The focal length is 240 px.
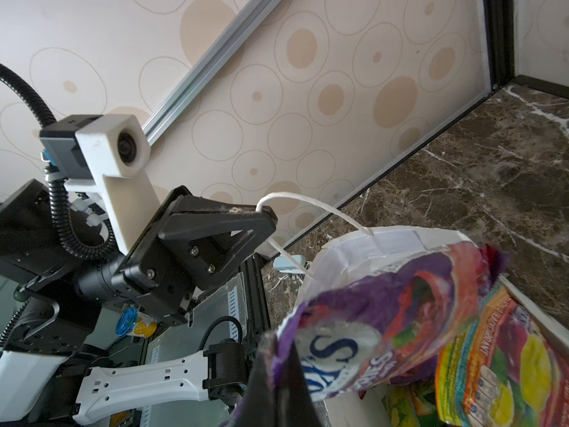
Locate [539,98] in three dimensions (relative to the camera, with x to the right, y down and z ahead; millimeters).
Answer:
(477, -202, 459)

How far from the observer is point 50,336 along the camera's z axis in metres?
0.214

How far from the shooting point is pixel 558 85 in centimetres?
46.5

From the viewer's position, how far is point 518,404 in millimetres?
166

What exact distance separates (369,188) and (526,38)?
0.384 metres

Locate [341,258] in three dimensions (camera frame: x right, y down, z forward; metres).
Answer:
(0.062, 0.046, 0.263)

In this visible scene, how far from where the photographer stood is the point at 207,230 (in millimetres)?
170

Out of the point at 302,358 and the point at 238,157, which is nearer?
the point at 302,358

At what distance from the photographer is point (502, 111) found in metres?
0.490

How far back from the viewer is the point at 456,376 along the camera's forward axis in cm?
16.9

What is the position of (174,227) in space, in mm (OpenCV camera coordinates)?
(-80, 10, 171)

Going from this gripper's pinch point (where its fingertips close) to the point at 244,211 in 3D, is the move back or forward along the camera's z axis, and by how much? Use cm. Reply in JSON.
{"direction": "forward", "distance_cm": 8.1}

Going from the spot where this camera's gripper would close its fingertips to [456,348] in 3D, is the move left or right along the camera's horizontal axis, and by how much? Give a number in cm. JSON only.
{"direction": "right", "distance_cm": 12.9}

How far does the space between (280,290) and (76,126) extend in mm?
541

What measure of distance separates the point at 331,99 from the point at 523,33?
0.376m

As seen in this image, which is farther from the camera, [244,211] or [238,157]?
[238,157]

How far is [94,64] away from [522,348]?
614mm

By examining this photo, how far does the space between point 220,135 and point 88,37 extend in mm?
241

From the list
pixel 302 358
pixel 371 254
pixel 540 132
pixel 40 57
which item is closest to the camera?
pixel 302 358

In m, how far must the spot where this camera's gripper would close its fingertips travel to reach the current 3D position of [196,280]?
0.124

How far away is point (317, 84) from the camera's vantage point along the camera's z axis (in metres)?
0.484

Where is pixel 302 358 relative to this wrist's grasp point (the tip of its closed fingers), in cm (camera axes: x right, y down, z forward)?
(1.1, 0.4, 0.0)

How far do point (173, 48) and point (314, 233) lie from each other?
47.5cm

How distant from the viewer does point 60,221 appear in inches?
6.67

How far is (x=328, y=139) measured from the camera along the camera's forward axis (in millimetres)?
564

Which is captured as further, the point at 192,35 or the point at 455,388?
the point at 192,35

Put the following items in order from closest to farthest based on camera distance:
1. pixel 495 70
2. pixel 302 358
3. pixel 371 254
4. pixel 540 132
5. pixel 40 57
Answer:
pixel 302 358 < pixel 371 254 < pixel 40 57 < pixel 540 132 < pixel 495 70
